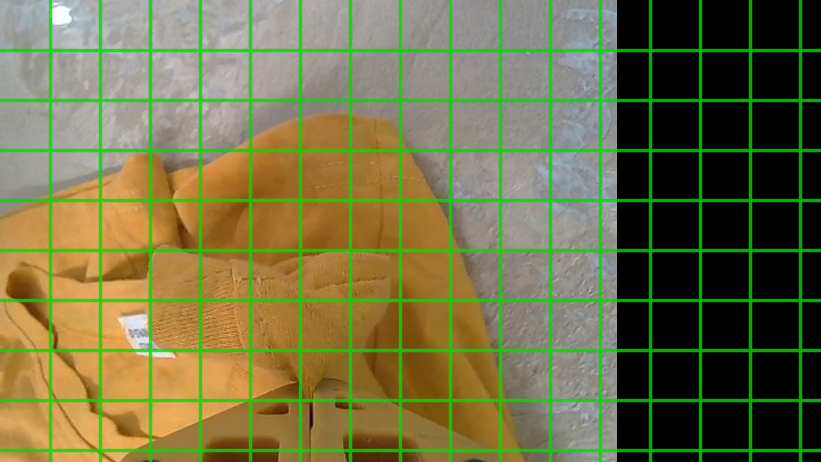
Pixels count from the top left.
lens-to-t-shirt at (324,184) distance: 15.9 cm
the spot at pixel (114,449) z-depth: 20.8 cm
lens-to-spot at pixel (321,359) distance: 9.0 cm
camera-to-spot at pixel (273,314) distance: 9.1 cm
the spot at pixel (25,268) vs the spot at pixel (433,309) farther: The spot at pixel (25,268)
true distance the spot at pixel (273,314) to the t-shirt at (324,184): 7.6 cm
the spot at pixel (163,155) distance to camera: 21.5 cm
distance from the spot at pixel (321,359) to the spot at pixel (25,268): 21.5 cm
